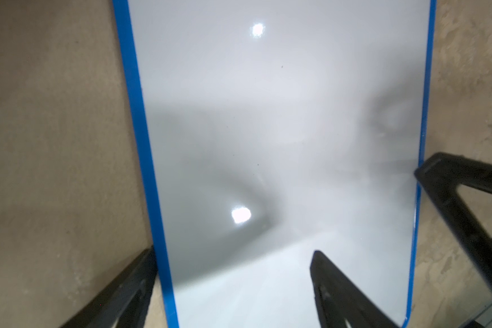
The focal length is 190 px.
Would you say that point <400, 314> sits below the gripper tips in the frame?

Yes.

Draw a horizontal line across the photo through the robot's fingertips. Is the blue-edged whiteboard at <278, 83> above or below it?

In the photo, the blue-edged whiteboard at <278, 83> is above the robot's fingertips.

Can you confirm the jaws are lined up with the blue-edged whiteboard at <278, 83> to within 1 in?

No

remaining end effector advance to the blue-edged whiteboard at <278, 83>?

Counting only the direction the gripper points, the blue-edged whiteboard at <278, 83> is ahead of the jaw tips by 1.7 in.

